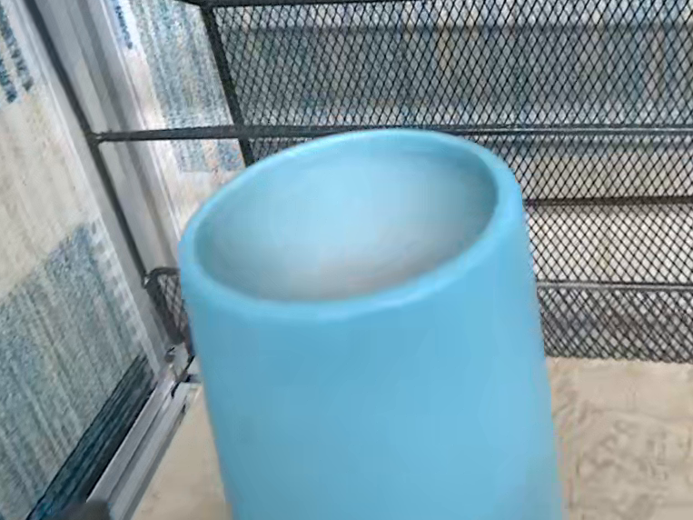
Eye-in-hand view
Q: please estimate depth for point x=597, y=224
Give it in cm.
A: 35.5 cm
Q: depth of the blue vase at pixel x=383, y=415
Give it in cm.
A: 10.8 cm
Q: Say which is nearer to the lens: point x=38, y=339 or point x=231, y=234.
A: Point x=231, y=234
